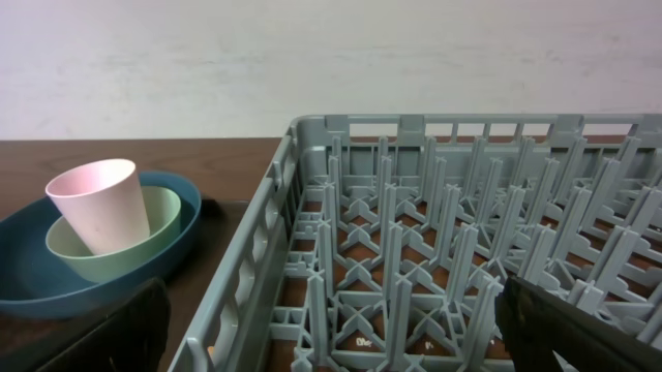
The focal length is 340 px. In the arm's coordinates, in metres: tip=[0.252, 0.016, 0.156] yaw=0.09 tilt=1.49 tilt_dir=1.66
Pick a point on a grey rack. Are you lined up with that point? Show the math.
Grey rack: pixel (488, 190)
Spot straight below the gripper: below the picture
Gap right in the picture ≈ 0.161 m
Gap up in the picture ≈ 0.238 m
Picture right, in the arm's axes = (cos(yaw), sin(yaw)) = (cos(0.09), sin(0.09)) = (0.996, 0.090)
Picture up, in the arm's axes = (-sin(yaw), cos(yaw)) = (-0.090, 0.996)
Move = gap right × picture right + gap up × picture up = 0.161 × (0.996, 0.090) + 0.238 × (-0.090, 0.996) = (0.139, 0.252) m
Goal = tip + move = (0.252, 0.016) + (0.139, 0.252) = (0.391, 0.268) m
Distance to move = √(0.139² + 0.252²) = 0.288 m
Lined up (within 0.02 m)? 0.288 ≥ 0.02, so no
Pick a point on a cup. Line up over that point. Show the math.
Cup: pixel (95, 194)
Spot straight below the gripper: below the picture
Gap right in the picture ≈ -0.208 m
Gap up in the picture ≈ 0.183 m
Picture right, in the arm's axes = (cos(yaw), sin(yaw)) = (cos(0.09), sin(0.09)) = (0.996, 0.090)
Picture up, in the arm's axes = (-sin(yaw), cos(yaw)) = (-0.090, 0.996)
Move = gap right × picture right + gap up × picture up = -0.208 × (0.996, 0.090) + 0.183 × (-0.090, 0.996) = (-0.224, 0.164) m
Goal = tip + move = (0.252, 0.016) + (-0.224, 0.164) = (0.028, 0.180) m
Distance to move = √((-0.224)² + 0.164²) = 0.278 m
Already lined up (within 0.02 m)? 0.278 ≥ 0.02, so no
